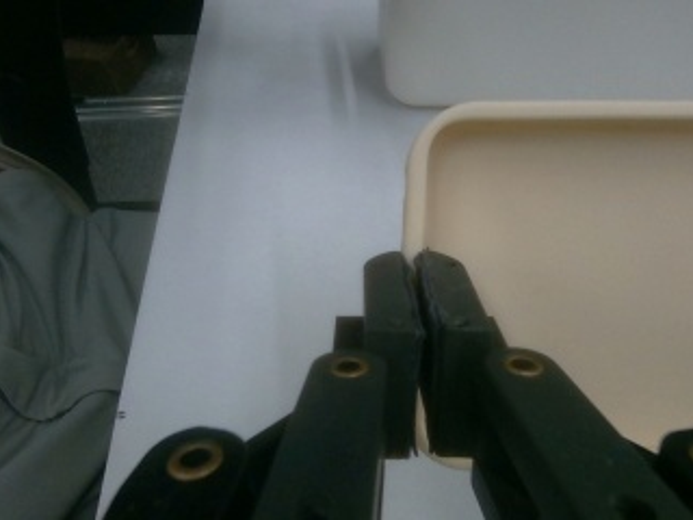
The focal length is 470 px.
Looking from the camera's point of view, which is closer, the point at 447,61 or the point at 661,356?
the point at 661,356

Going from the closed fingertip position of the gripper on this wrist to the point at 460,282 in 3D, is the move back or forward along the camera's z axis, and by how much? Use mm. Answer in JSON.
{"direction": "back", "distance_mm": 27}

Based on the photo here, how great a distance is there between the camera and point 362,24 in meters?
0.339

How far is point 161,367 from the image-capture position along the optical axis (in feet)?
0.617

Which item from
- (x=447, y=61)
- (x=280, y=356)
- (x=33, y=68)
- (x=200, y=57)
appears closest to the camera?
(x=280, y=356)

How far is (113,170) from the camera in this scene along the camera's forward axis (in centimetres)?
127.4

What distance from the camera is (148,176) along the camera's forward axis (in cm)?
125.4

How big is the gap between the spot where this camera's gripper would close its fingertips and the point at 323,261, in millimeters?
110

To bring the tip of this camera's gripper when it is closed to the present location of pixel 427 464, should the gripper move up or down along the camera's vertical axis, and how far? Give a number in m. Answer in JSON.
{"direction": "down", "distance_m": 0.067}

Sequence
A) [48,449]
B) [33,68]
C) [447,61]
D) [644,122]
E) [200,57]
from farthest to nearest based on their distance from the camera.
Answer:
[33,68] > [200,57] > [447,61] > [48,449] > [644,122]

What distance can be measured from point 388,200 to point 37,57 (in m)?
0.298

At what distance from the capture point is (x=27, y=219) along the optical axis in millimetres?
288

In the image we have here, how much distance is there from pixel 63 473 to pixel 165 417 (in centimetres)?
7.8

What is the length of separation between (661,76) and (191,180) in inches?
10.89

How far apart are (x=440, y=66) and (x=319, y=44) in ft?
0.334

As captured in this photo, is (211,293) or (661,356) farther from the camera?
(211,293)

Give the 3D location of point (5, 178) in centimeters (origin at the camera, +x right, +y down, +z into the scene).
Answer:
(-21.3, -5.1, 30.2)

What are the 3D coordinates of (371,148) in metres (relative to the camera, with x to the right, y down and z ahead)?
(0.014, -0.063, 0.264)

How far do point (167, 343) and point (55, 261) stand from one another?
5.39 inches

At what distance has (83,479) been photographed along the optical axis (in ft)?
0.712

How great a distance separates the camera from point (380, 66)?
1.016ft

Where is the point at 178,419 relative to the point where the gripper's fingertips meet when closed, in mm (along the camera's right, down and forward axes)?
(-76, 52, 64)

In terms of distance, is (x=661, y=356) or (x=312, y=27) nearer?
(x=661, y=356)

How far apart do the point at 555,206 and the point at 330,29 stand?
0.282m

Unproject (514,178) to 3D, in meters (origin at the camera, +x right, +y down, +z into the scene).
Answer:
(0.037, -0.018, 0.102)

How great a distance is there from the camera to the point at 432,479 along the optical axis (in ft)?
0.542

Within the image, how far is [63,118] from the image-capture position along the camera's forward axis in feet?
1.301
